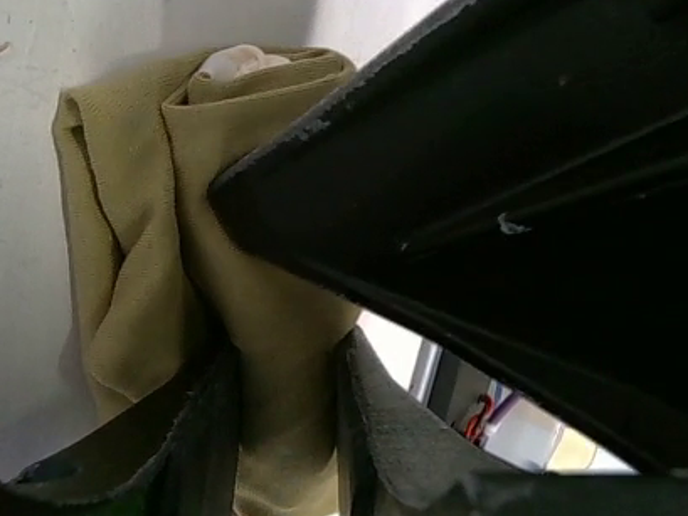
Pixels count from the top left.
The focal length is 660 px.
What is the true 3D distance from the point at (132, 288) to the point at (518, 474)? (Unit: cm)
8.4
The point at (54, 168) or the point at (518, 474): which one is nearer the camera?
point at (518, 474)
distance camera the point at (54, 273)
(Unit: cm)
10.6
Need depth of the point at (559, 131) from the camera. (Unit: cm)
6.9
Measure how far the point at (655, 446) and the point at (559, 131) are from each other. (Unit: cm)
4.2
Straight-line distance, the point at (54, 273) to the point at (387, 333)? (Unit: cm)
15.8
